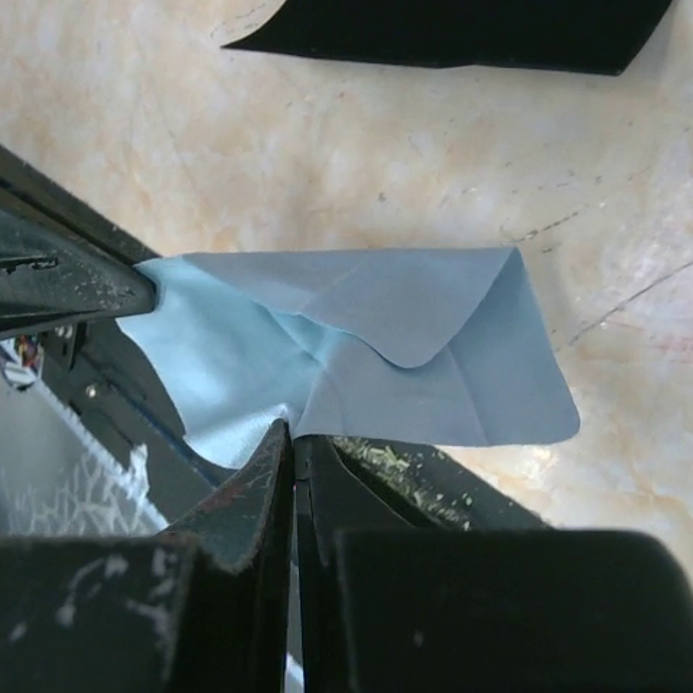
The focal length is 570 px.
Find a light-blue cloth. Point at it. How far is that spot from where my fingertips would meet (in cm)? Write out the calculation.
Where the fingertips would meet: at (299, 428), depth ≈ 14.9 cm
Light-blue cloth: at (394, 345), depth ≈ 15.8 cm
Ahead = object depth − fingertip depth = 15.8 − 14.9 = 0.9 cm
Right of the fingertips ≈ 2.6 cm
Down from the fingertips ≈ -2.2 cm
Distance = √(ahead² + right² + down²) = √(0.9² + 2.6² + (-2.2)²) = 3.5 cm
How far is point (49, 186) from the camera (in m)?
0.423
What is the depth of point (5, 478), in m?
0.536
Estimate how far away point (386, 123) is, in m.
0.238
